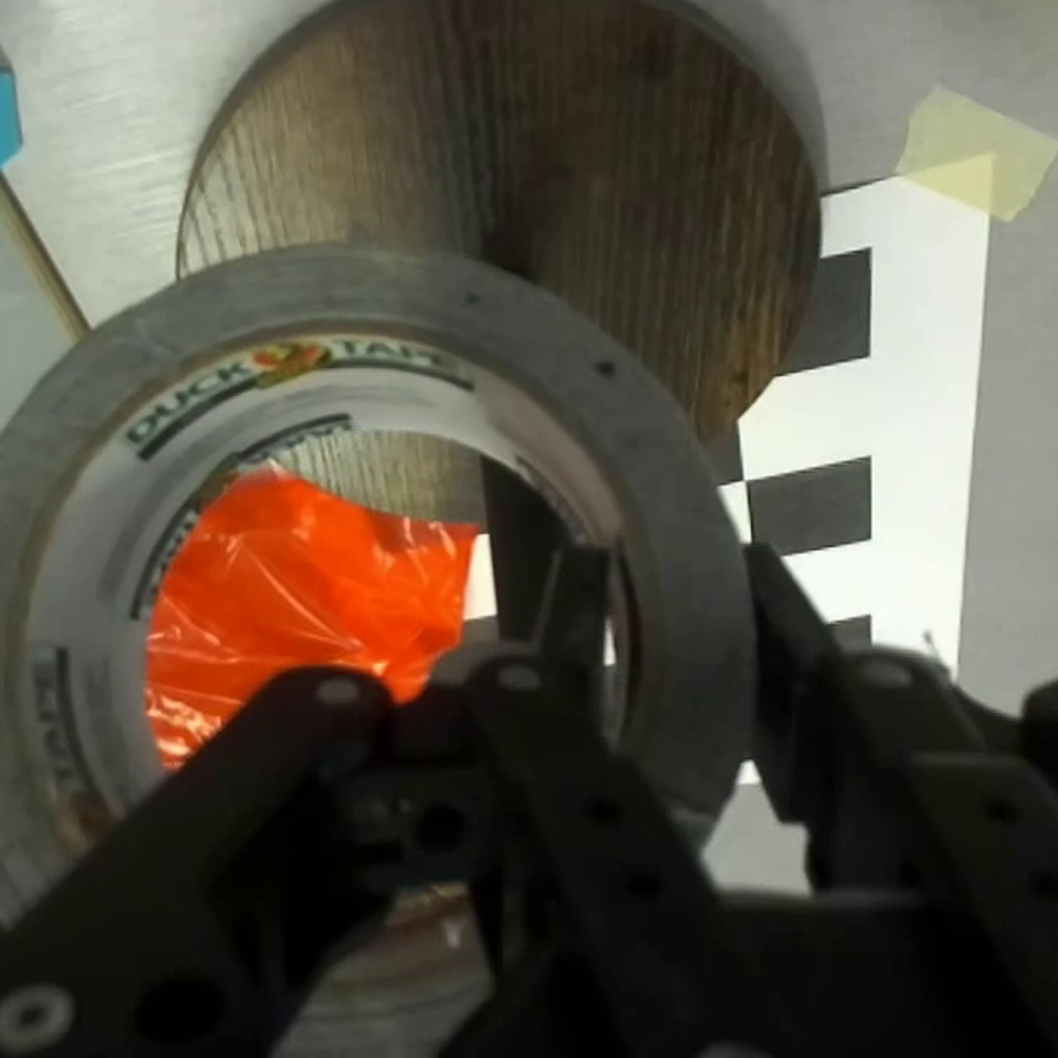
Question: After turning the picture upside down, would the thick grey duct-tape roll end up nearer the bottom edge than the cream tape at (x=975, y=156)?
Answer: No.

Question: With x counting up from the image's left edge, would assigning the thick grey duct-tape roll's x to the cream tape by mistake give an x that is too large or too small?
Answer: Too small.

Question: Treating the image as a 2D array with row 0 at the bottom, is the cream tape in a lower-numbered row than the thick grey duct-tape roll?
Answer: No.

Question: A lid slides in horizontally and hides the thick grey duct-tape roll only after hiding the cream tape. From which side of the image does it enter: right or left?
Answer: Right.

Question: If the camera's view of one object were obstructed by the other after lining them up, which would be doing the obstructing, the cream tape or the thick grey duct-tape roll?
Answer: The thick grey duct-tape roll.

